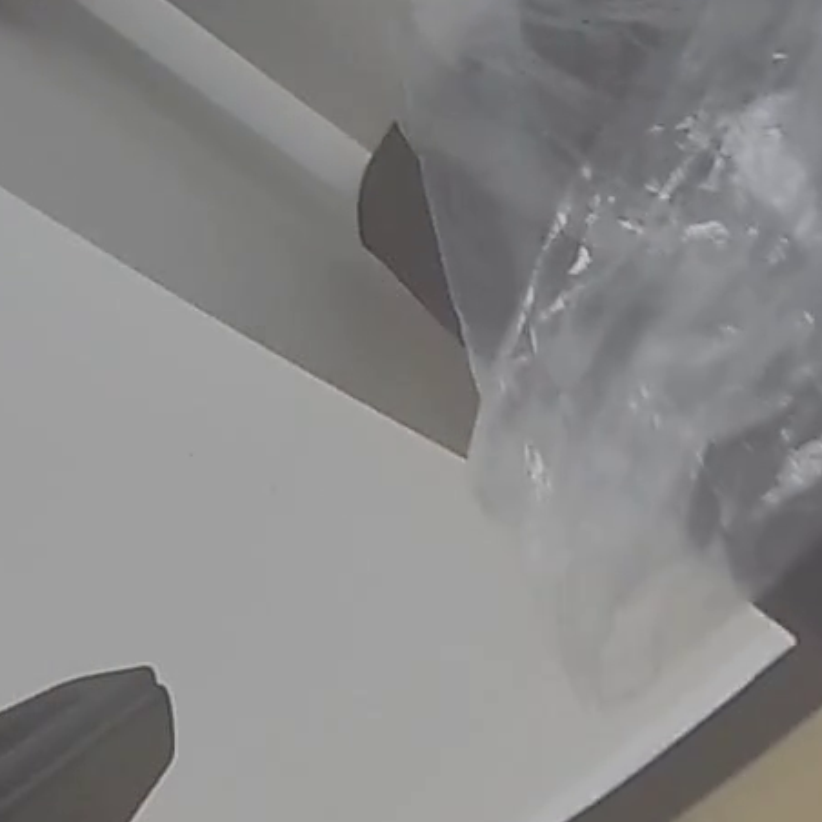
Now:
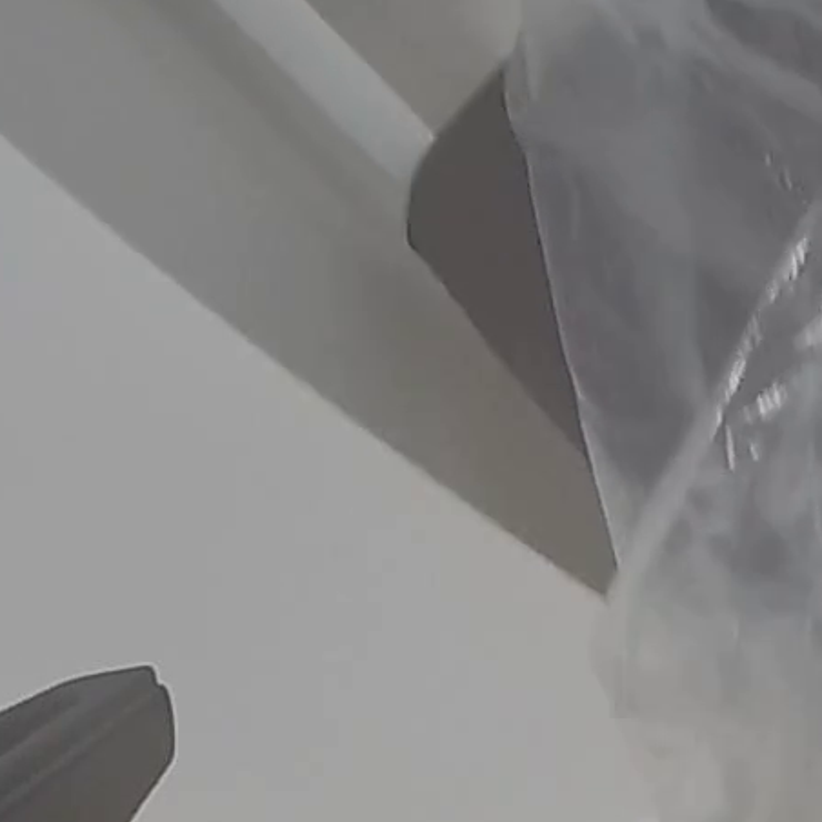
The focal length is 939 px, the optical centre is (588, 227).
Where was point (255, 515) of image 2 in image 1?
[264, 478]
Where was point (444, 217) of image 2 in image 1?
[383, 222]
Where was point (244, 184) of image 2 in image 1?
[220, 218]
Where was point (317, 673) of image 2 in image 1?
[336, 613]
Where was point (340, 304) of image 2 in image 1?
[310, 302]
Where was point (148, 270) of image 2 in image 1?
[154, 291]
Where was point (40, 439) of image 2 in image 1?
[88, 439]
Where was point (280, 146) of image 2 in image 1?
[246, 184]
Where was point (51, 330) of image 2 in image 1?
[87, 349]
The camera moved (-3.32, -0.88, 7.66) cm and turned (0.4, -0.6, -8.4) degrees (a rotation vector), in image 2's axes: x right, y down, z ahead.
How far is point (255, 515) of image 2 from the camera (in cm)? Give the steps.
In image 1: (264, 478)
Lens distortion: too large to triangulate
Depth by eye: about 28.8 cm
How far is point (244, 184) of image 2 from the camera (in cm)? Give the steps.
In image 1: (220, 218)
Lens distortion: too large to triangulate
Depth by eye: about 30.8 cm
